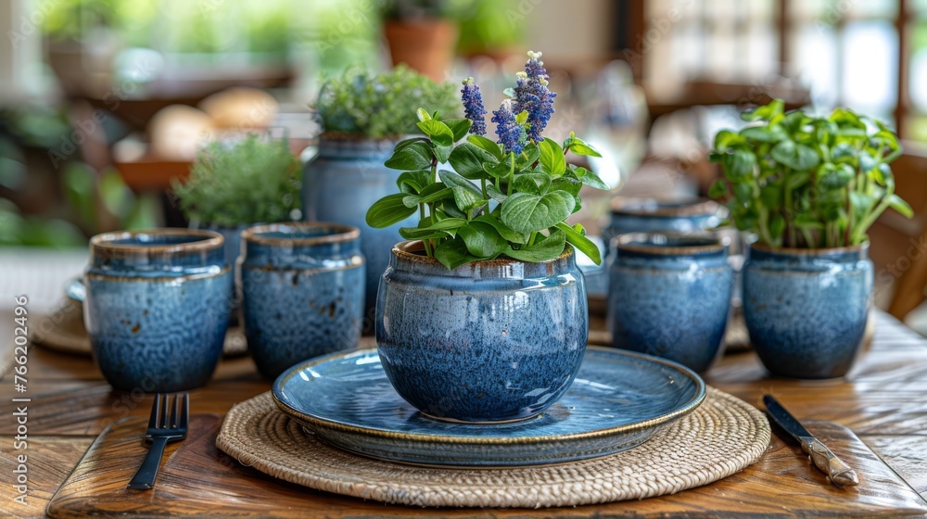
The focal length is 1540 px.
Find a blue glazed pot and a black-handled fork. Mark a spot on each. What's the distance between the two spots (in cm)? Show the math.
Blue glazed pot: at (480, 335), depth ~ 99.5 cm
Black-handled fork: at (161, 436), depth ~ 106.5 cm
Gap in the image plane ~ 23.2 cm
Depth gap = 106.5 - 99.5 = 7.0 cm
Total distance = sqrt(gap in the image plane**2 + depth gap**2) = sqrt(23.2**2 + 7.0**2) = 24.2 cm
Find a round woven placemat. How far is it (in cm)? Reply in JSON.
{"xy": [524, 487], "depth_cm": 94.4}
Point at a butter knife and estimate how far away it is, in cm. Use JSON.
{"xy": [811, 445], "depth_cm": 103.3}
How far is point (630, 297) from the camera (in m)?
1.263
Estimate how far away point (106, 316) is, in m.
1.194
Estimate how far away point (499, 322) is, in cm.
99.4
